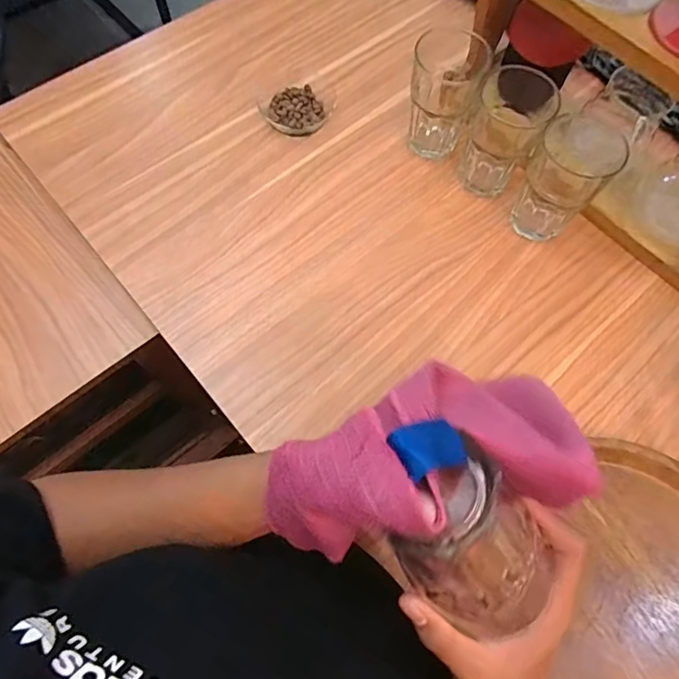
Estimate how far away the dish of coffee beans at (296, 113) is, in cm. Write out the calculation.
Edges: (272, 128), (319, 95)
Actual size ≈ 7.7 cm
Size in pixels = √((319 - 272)² + (128 - 95)²) = 57 px
Focal length ≈ 480 px
Distance from the camera = focal length × actual size / size in pixels = 480 × 7.7 / 57 = 64.8 cm
